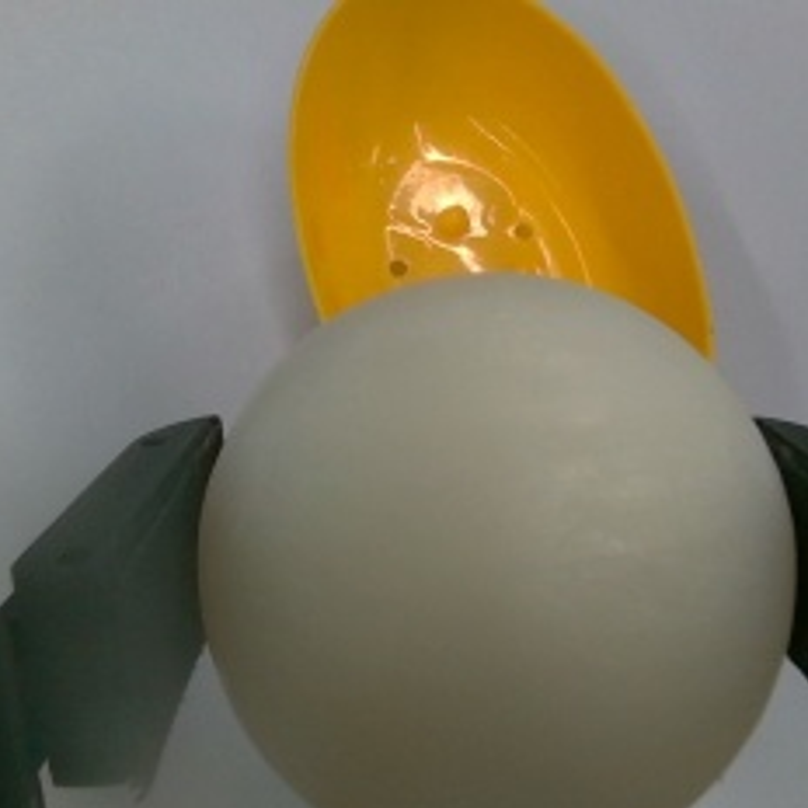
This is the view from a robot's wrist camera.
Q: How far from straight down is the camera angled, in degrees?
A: 7
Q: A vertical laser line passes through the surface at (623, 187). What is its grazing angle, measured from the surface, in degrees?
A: 27
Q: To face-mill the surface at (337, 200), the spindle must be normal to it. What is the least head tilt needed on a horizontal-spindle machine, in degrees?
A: 27
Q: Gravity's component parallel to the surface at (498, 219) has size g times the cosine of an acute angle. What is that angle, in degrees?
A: 79
